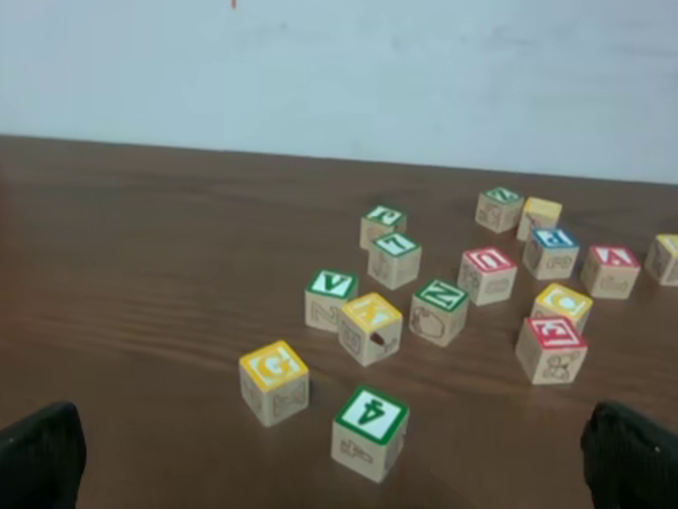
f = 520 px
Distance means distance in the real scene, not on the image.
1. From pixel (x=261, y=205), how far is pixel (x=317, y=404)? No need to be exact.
0.26 metres.
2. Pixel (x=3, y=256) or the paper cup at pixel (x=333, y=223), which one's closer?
Not in this picture.
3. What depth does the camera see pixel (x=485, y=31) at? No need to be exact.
0.53 metres.
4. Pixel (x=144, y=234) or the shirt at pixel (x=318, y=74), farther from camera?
Not in the image.
